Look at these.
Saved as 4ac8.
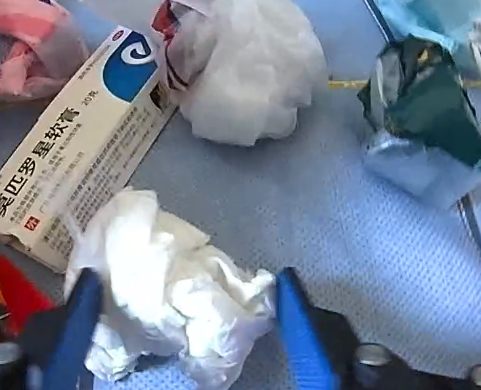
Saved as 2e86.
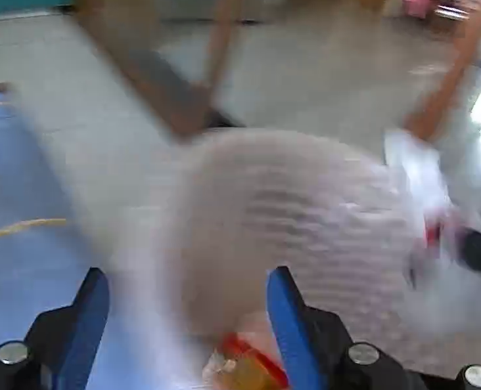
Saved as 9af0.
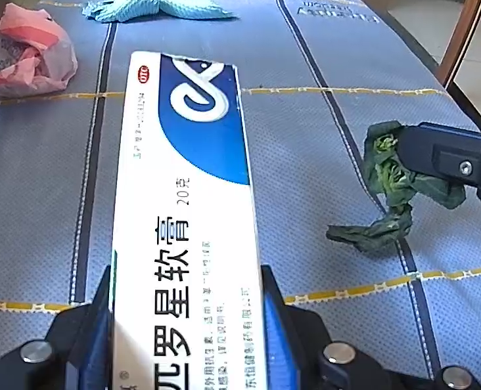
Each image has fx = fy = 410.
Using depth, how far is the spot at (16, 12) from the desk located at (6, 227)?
15.3 cm.
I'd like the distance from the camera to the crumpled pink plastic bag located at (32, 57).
22.6 cm.
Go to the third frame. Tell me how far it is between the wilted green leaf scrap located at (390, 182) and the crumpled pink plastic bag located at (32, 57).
22.5 cm.
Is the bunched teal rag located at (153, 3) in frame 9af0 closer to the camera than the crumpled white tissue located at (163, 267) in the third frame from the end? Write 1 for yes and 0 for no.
0
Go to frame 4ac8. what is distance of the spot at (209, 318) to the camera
9.9 cm.
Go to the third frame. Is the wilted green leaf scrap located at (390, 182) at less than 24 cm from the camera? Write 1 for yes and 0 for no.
1
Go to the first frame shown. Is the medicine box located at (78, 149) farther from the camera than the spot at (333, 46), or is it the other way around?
The spot at (333, 46).
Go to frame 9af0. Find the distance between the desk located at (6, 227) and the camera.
19.2 cm.
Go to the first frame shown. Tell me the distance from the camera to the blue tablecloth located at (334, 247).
15.5 cm.
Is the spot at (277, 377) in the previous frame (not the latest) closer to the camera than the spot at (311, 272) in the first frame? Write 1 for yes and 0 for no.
0
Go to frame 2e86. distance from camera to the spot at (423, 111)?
55.2 cm.
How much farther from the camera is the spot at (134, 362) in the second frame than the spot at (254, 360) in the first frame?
7.1 cm.
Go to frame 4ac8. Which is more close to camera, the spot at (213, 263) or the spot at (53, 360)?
The spot at (53, 360).
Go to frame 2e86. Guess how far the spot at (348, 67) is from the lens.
212.4 cm.
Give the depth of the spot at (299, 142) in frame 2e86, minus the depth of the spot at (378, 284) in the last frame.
13.3 cm.
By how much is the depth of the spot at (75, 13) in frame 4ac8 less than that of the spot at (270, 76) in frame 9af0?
5.3 cm.
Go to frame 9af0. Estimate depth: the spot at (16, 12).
22.8 cm.
